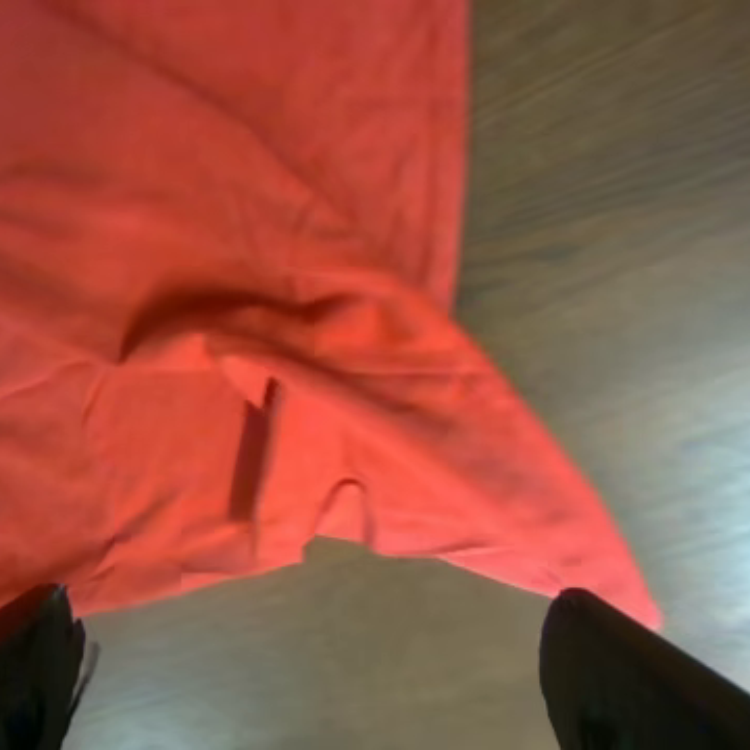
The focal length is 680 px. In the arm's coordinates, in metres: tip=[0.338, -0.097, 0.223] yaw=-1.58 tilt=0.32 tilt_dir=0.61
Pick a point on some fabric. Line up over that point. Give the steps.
Fabric: at (61, 351)
Spot straight below the gripper: (404, 362)
Gap right in the image ≈ -0.180 m
Gap up in the image ≈ 0.000 m
Image right, in the arm's axes = (cos(yaw), sin(yaw)) = (cos(-1.58), sin(-1.58)) = (-0.009, -1.000)
Image up, in the arm's axes = (-sin(yaw), cos(yaw)) = (1.000, -0.009)
Move = gap right × image right + gap up × image up = -0.180 × (-0.009, -1.000) + 0.000 × (1.000, -0.009) = (0.002, 0.180) m
New position = tip + move = (0.338, -0.097) + (0.002, 0.180) = (0.340, 0.083) m
Length of the move = √(0.002² + 0.180²) = 0.180 m
Lined up to begin with (within 0.02 m)? 0.180 ≥ 0.02, so no
